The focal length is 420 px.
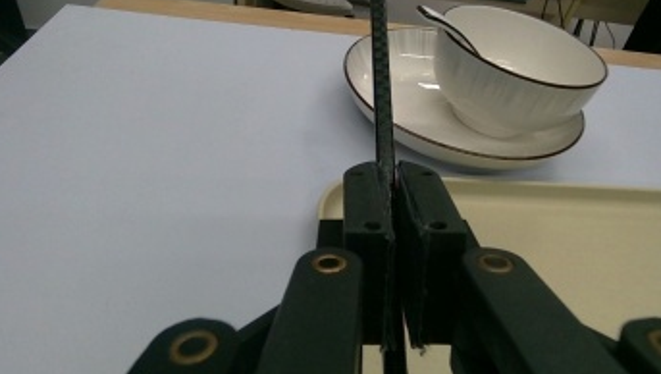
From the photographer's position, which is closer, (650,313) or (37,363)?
(37,363)

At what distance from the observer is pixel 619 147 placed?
12.96 inches

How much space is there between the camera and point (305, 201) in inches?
9.57

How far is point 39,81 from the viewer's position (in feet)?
0.966

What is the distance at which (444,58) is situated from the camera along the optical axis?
27.0 centimetres

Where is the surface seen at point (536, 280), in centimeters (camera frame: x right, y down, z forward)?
(3.3, 1.5, 6.6)

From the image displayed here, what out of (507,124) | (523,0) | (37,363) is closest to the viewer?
(37,363)

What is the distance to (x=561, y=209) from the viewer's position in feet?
0.854

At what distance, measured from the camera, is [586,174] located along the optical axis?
0.969 ft

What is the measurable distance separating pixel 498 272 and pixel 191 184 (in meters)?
0.203

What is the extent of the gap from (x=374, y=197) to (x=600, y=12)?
68.89 inches

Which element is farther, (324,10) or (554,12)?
(324,10)

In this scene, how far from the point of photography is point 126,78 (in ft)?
1.018

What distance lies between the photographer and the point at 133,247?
8.12 inches

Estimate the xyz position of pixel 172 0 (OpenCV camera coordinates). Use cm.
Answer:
(-17.5, -20.7, 46.3)

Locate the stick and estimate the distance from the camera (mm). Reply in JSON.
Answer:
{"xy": [380, 49], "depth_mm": 123}

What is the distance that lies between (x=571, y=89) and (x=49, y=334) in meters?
0.287

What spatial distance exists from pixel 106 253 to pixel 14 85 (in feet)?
0.559
